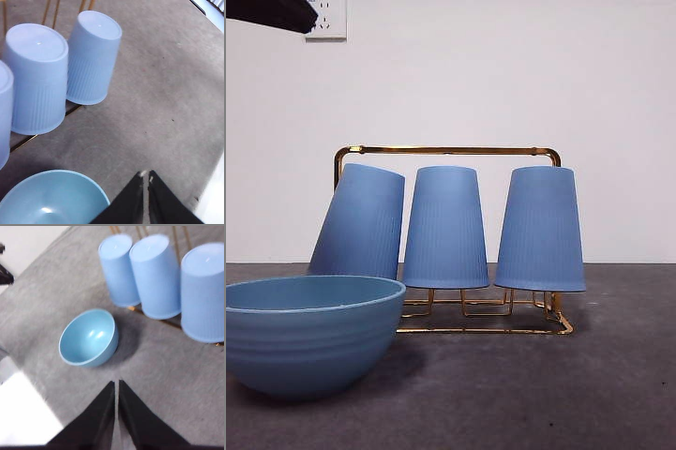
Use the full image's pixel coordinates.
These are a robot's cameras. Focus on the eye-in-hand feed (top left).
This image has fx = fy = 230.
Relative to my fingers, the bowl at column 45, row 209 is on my left.
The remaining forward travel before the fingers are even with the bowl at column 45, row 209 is 122 millimetres.
